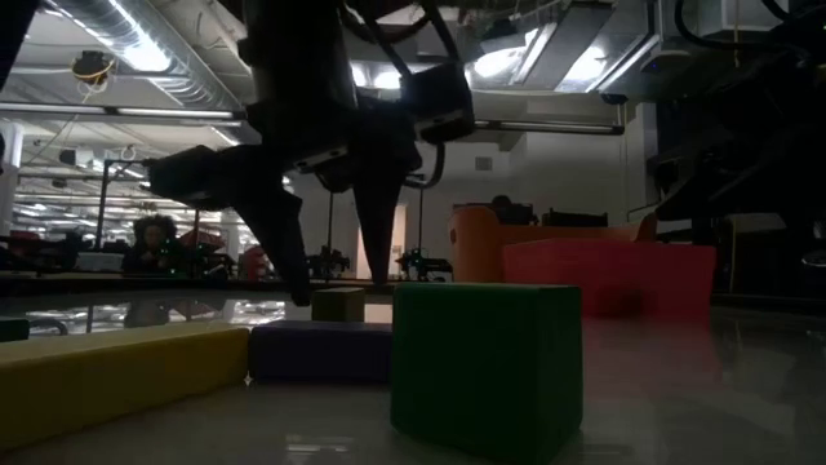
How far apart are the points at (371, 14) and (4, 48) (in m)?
0.355
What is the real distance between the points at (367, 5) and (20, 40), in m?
0.353
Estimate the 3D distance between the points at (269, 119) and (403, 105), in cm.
7.5
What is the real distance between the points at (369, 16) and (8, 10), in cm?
34.4
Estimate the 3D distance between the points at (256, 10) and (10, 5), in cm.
29.4
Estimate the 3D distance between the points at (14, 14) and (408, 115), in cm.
39.1
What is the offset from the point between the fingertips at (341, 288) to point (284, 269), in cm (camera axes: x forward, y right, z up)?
-0.3, -3.0, 1.1
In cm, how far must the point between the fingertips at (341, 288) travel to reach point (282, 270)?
3.3
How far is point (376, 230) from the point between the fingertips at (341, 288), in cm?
3.9
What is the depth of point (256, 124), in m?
0.226
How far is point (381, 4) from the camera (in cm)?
24.6
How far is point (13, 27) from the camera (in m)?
0.369
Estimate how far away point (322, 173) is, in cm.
30.5
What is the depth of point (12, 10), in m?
0.364
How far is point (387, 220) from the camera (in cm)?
22.9
